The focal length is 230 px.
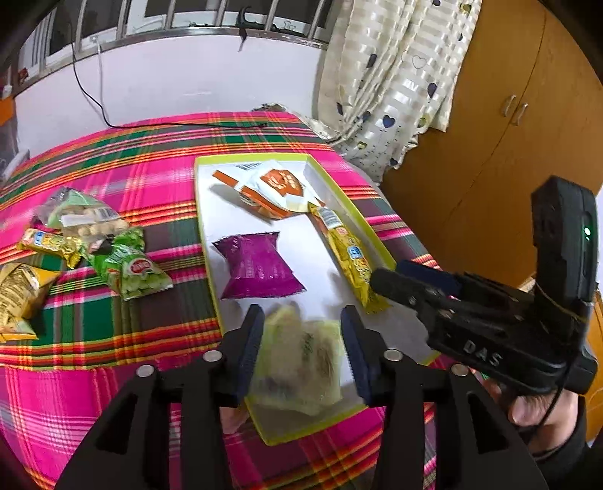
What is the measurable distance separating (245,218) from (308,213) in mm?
72

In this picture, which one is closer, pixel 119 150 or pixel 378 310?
pixel 378 310

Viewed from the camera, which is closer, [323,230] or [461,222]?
[323,230]

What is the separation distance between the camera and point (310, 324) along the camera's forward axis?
0.156 m

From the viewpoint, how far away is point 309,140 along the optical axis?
0.417 m

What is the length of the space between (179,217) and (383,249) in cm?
20.5

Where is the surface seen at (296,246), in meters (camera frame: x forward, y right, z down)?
(0.223, -0.003, -0.006)

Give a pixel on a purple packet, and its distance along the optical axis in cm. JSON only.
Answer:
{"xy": [259, 268], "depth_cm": 16.3}

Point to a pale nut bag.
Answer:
(83, 218)

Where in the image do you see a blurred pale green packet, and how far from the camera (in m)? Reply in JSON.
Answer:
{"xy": [301, 366], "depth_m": 0.133}

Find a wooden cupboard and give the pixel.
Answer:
(489, 150)

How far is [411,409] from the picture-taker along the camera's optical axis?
0.049m

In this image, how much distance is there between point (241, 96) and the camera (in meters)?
0.555

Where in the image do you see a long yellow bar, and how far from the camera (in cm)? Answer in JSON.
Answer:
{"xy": [351, 256], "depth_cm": 20.1}

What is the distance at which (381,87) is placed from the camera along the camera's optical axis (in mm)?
565

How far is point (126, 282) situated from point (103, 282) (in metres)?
0.042

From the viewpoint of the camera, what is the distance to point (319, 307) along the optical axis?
0.188 meters

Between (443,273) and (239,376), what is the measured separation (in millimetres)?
162

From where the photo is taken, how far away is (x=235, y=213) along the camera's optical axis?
9.18 inches

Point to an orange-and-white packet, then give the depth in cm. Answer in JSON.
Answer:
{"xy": [275, 189], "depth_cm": 19.8}

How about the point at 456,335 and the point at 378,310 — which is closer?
the point at 456,335

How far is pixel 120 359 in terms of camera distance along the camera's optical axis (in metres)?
0.119

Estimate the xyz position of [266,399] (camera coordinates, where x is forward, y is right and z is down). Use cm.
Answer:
(11.8, -2.0, 8.7)
